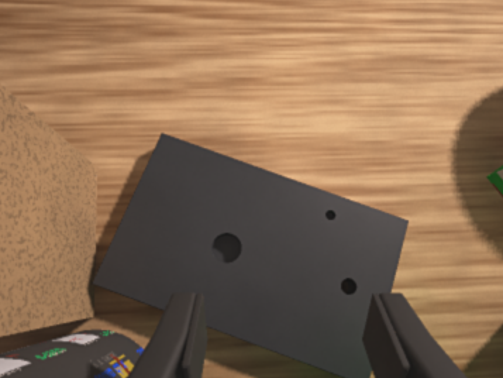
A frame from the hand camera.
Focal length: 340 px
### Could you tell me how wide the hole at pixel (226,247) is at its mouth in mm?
16

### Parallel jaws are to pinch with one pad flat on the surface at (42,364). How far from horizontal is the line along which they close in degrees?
0

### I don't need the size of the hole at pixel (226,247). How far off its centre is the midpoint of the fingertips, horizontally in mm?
38

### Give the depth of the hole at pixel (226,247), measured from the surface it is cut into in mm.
8

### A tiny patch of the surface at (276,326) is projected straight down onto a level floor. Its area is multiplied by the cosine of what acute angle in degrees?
0

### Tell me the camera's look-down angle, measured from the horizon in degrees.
73

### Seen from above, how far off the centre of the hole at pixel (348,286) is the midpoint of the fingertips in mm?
45

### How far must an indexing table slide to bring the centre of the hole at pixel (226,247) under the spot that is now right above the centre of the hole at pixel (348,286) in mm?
69

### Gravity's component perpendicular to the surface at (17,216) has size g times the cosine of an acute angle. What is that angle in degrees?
90

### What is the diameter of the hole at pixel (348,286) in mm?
9

